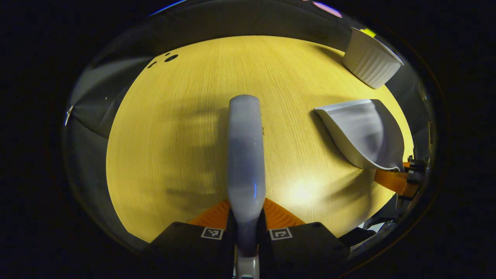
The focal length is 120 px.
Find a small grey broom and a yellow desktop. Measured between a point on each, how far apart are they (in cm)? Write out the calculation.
Small grey broom: pixel (245, 155), depth: about 11.0 cm
Yellow desktop: pixel (186, 128), depth: about 17.4 cm
Difference across the image: about 10.0 cm
Depth difference = 17.4 - 11.0 = 6.4 cm
Straight-line distance = sqrt(difference across the image^2 + depth difference^2) = sqrt(10.0^2 + 6.4^2) = 11.9 cm
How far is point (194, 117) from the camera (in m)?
0.179
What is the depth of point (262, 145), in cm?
12.1
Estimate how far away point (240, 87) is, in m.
0.201
